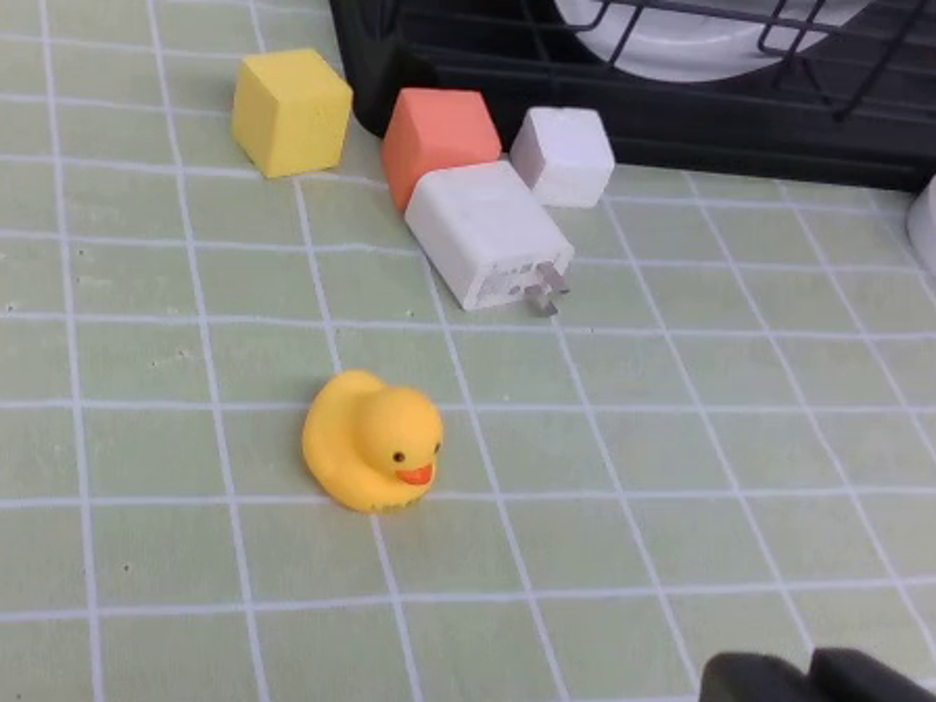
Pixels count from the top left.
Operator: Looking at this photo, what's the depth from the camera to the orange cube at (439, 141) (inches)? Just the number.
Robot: 20.0
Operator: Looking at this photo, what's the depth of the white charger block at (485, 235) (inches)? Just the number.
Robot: 19.2
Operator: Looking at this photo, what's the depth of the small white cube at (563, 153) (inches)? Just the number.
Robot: 21.1
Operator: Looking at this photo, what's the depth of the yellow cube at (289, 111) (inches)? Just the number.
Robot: 19.6
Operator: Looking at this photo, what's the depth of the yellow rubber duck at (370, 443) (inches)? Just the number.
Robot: 15.9
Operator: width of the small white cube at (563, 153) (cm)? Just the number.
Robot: 4.3
